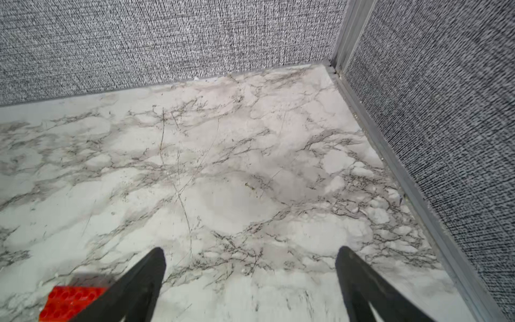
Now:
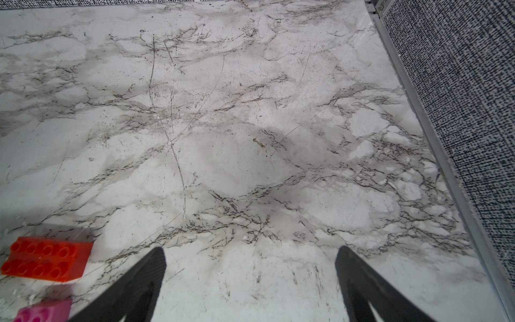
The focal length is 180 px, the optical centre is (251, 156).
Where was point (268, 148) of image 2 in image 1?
[257, 190]
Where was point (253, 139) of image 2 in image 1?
[245, 184]
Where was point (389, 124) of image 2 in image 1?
[355, 160]
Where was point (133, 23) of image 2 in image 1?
[147, 101]
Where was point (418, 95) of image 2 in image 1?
[381, 132]
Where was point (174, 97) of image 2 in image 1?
[180, 155]
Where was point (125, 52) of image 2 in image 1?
[141, 123]
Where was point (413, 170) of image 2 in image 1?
[379, 197]
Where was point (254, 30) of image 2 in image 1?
[241, 96]
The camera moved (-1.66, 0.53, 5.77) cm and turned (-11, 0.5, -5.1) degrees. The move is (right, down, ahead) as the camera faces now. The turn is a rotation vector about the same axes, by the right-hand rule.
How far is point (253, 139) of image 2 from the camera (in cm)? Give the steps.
Match in image 1: (245, 184)
Lens distortion: small
Without the rotation = (245, 184) rotated by (11, -0.5, 5.1) degrees = (243, 149)
Shift in x = 243 - 253 = -10 px
Pixels from centre = 243 - 251 = -8 px
Depth = (focal length * move right - pixels from centre * move ahead) / shift = (180 * (-1.66) - (-8) * 5.77) / (-10) = (-298.8 - (-46.16)) / (-10) = -252.64 / (-10) = 25.3 cm
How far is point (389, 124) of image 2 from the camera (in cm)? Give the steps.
Match in image 1: (355, 160)
Lens distortion: small
Without the rotation = (355, 160) rotated by (11, -0.5, 5.1) degrees = (355, 135)
Shift in x = 355 - 389 = -34 px
Pixels from centre = 355 - 251 = 104 px
Depth = (focal length * move right - pixels from centre * move ahead) / shift = (180 * (-1.66) - 104 * 5.77) / (-34) = (-298.8 - 600.08) / (-34) = -898.88 / (-34) = 26.4 cm
